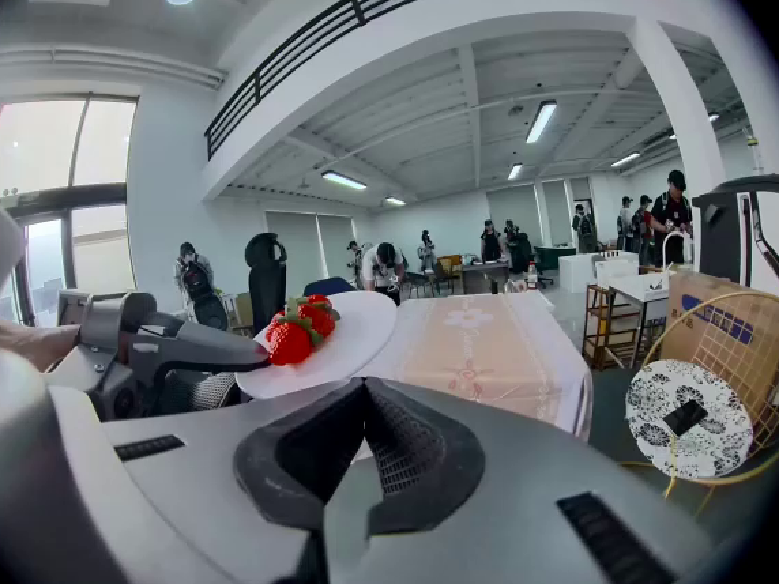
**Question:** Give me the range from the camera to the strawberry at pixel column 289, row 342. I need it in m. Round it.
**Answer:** 0.15 meters.

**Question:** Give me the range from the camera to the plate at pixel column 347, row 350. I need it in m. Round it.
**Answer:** 0.15 meters.

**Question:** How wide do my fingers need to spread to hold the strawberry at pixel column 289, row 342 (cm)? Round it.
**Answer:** It's about 3 centimeters across.

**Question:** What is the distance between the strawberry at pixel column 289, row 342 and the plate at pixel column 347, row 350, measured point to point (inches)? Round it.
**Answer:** About 2 inches, straight-line.

